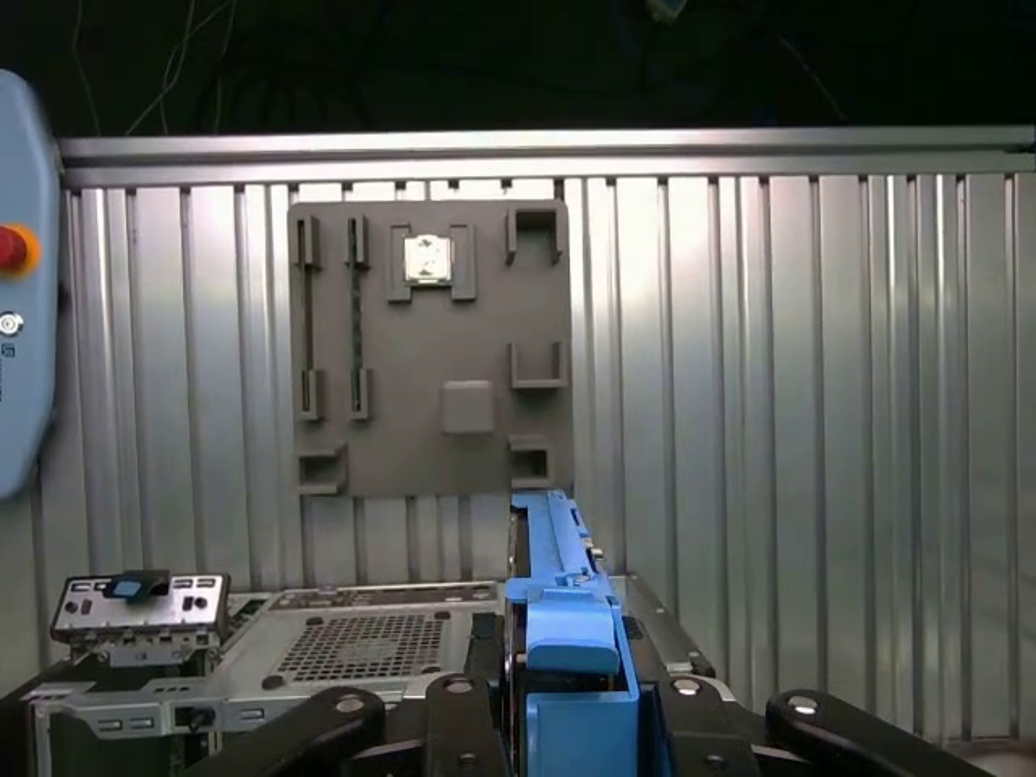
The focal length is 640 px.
Query: What depth does the camera see the grey holder plate at (431, 350) at (inches)?
Result: Looks like 18.7 inches.
Query: Planning a pinch grasp on the grey holder plate at (431, 350): how wide is it (inches)?
Result: About 7.9 inches across.
